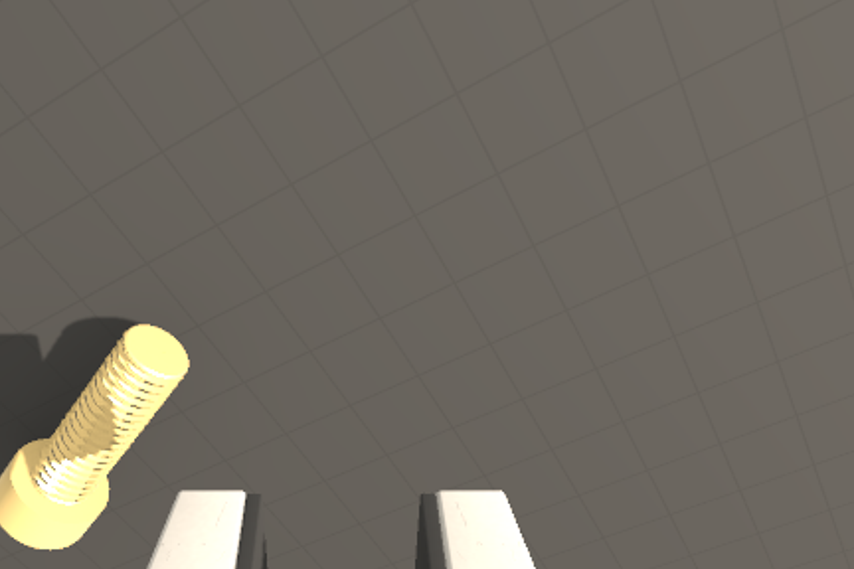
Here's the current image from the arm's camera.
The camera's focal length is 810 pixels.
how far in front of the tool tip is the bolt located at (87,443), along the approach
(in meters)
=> 0.064m
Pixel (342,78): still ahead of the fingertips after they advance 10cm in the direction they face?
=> no
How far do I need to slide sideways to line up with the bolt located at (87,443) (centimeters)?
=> 5.7cm to the left
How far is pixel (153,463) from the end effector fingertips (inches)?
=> 4.5in
